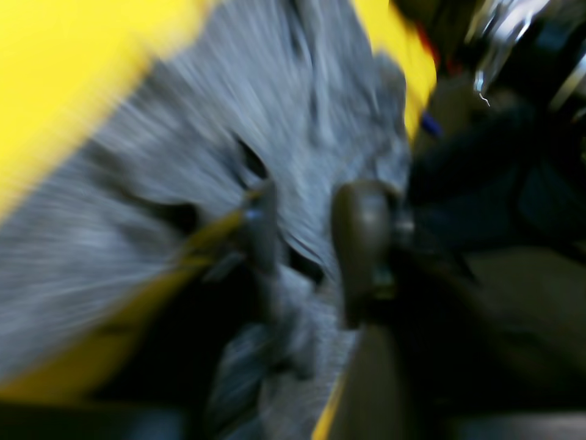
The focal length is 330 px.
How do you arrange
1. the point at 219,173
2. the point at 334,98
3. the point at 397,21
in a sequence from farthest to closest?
the point at 397,21 → the point at 334,98 → the point at 219,173

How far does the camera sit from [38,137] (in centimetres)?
15.0

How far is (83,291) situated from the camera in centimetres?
14.5

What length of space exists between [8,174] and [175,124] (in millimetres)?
76

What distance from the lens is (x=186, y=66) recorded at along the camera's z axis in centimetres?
20.0

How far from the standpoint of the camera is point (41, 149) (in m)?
0.15

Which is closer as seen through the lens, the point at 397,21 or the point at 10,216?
the point at 10,216

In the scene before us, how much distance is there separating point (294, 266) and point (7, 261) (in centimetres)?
13.5

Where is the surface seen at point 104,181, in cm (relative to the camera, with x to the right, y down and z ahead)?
(-8.6, -1.8, 16.1)

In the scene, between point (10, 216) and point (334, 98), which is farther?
point (334, 98)

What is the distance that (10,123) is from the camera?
14.5cm

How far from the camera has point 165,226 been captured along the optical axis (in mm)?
173

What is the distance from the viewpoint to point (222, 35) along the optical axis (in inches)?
8.67

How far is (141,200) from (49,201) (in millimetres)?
35

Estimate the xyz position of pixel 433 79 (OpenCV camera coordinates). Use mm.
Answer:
(189, -188, 430)

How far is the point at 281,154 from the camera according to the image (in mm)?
232

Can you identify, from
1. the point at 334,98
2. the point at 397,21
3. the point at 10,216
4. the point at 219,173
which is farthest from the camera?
the point at 397,21

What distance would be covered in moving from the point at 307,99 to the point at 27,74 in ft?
0.55

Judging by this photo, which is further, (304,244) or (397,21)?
(397,21)

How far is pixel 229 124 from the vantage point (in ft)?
0.69

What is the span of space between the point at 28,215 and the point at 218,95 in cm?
11.8

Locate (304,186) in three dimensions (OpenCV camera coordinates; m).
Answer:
(0.009, -0.024, 0.241)

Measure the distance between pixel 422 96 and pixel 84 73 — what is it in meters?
0.36
